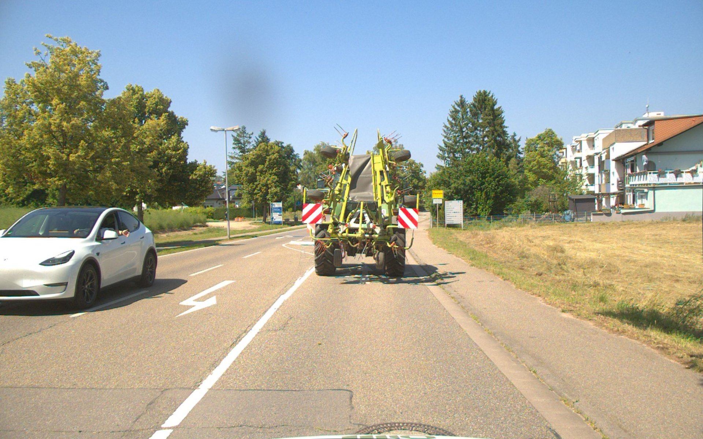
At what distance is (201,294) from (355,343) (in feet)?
17.3

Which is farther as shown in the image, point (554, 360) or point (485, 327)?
point (485, 327)

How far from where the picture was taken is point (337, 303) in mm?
10521

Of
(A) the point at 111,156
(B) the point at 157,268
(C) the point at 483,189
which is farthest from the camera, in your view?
(C) the point at 483,189

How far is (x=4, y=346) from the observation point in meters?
6.99

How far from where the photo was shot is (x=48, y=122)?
22.2 m

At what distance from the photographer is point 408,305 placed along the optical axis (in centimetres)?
1028

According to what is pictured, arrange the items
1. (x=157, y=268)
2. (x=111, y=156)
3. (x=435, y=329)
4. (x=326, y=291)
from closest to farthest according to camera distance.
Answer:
(x=435, y=329)
(x=326, y=291)
(x=157, y=268)
(x=111, y=156)

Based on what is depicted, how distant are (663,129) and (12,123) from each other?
166 feet

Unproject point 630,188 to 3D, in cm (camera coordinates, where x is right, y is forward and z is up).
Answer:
(2618, 5667, 253)

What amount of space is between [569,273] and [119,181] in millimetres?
17975

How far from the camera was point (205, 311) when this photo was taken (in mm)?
9498

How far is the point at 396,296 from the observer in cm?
1131

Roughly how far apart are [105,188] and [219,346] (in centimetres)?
1912

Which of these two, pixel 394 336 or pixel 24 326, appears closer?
pixel 394 336

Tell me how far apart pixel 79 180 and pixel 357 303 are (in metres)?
19.7

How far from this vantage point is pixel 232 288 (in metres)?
12.5

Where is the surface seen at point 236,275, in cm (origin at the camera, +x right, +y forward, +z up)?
(-310, 1512, -145)

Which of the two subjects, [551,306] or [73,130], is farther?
[73,130]

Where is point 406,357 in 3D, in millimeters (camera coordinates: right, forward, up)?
(545, 6498, -1490)

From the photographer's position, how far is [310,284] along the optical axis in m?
13.2

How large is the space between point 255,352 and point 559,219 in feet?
151

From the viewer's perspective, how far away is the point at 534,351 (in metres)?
6.64
